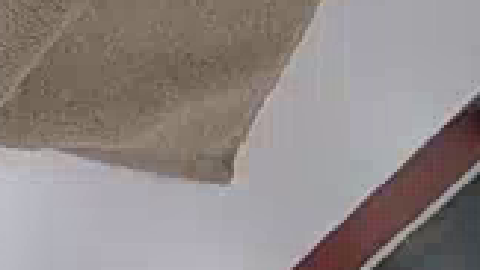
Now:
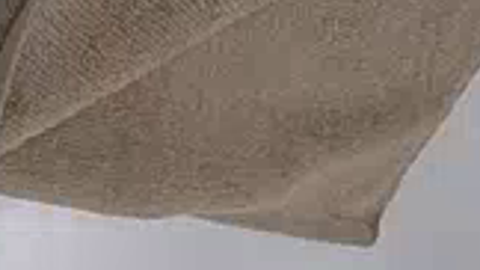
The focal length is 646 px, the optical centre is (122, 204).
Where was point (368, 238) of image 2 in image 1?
[226, 177]
